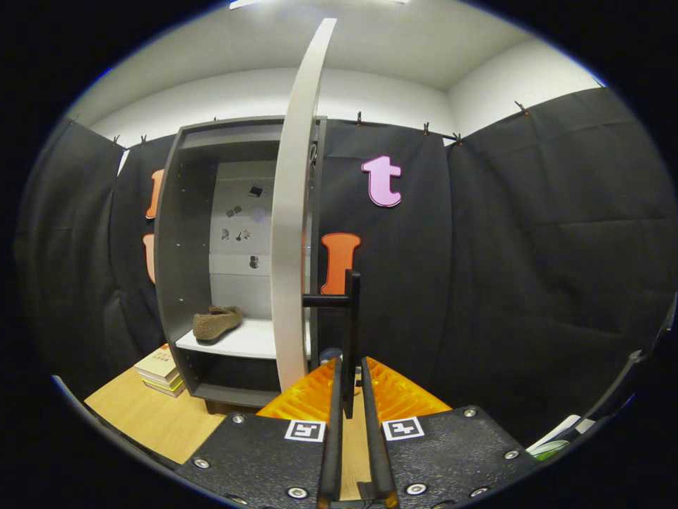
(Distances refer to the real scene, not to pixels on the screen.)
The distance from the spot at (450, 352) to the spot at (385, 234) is 69.9 cm.
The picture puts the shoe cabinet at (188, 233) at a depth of 54.5 cm.
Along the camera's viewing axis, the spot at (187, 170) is 48.6 cm out.
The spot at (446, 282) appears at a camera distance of 89.7 cm.
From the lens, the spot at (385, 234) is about 89.9 cm away.
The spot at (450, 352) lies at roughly 90.1 cm from the camera.
